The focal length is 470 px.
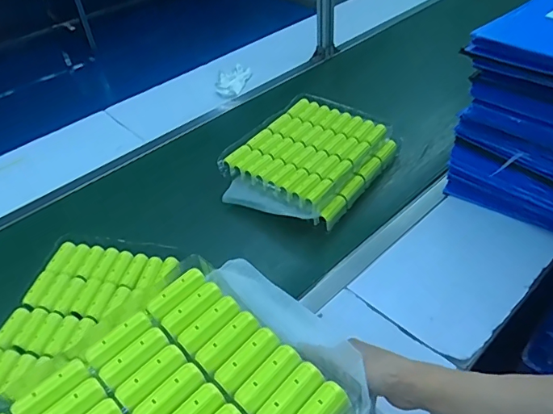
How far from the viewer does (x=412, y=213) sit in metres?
1.107

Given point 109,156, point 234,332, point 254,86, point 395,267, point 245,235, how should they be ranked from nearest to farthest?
point 234,332 < point 395,267 < point 245,235 < point 109,156 < point 254,86

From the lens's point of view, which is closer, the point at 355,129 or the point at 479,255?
the point at 479,255

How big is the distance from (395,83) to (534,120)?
1.961 ft

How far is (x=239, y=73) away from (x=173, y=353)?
119.0cm

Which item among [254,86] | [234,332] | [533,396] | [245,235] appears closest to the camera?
[533,396]

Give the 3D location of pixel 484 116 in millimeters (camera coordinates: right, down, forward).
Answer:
(408, -177, 927)

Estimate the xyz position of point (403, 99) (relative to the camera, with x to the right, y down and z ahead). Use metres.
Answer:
(0.375, -0.318, 1.403)

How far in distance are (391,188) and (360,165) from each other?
0.366 ft

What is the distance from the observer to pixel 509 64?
83.1 cm

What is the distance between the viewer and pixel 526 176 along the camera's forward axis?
36.19 inches

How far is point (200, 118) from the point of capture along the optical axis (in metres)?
1.433

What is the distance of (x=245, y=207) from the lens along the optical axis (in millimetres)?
1047

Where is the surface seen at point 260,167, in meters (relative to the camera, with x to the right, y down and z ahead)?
(-0.036, -0.088, 1.061)

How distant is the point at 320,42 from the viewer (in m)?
1.577

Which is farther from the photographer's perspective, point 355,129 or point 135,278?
point 355,129

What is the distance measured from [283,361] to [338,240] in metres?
0.574

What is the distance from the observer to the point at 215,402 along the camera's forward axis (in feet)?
1.540

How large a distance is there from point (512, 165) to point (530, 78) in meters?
0.188

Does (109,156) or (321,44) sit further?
(321,44)

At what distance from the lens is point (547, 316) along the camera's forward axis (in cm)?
107.4

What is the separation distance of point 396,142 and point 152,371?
872 mm

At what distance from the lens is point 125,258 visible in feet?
3.102
